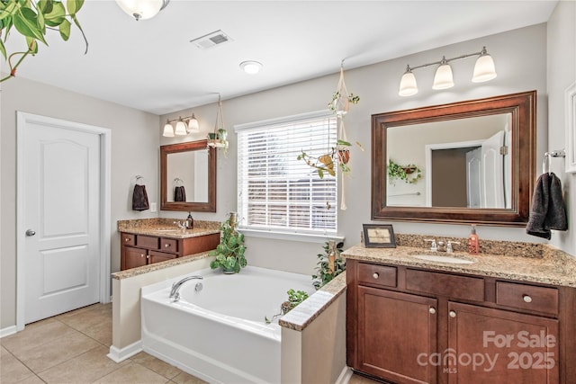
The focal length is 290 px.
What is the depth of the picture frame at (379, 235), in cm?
238.9
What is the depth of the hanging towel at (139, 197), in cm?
378.0
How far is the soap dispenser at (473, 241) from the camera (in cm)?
212.7
